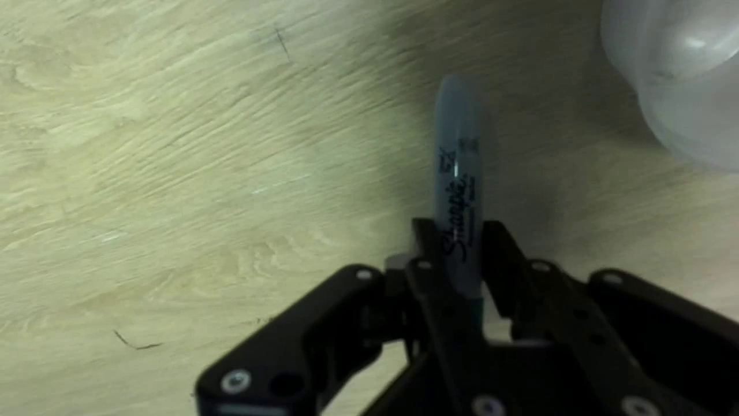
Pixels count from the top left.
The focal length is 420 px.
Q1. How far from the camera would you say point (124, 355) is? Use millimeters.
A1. Point (124, 355) sits about 361mm away.

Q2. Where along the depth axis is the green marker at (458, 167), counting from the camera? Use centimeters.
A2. The camera is 15.9cm from the green marker at (458, 167).

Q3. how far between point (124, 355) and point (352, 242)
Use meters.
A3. That's roughly 0.232m.

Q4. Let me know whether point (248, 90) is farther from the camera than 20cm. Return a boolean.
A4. true

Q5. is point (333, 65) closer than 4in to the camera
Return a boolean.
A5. false

